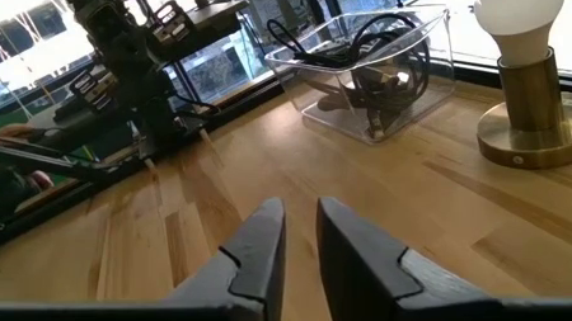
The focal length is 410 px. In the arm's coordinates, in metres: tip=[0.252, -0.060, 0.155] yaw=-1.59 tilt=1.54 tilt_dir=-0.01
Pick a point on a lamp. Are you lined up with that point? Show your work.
Lamp: pixel (542, 128)
Spot straight below the gripper: below the picture
Error right in the picture ≈ 0.174 m
Error up in the picture ≈ 0.222 m
Picture right, in the arm's axes = (cos(yaw), sin(yaw)) = (cos(-1.59), sin(-1.59)) = (-0.019, -1.000)
Picture up, in the arm's axes = (-sin(yaw), cos(yaw)) = (1.000, -0.019)
Move = error right · picture right + error up · picture up = 0.174 · (-0.019, -1.000) + 0.222 · (1.000, -0.019) = (0.219, -0.178) m
Target = tip + move = (0.252, -0.060) + (0.219, -0.178) = (0.471, -0.238) m
Length of the move = √(0.219² + (-0.178)²) = 0.282 m
Lined up (within 0.02 m)? 0.282 ≥ 0.02, so no
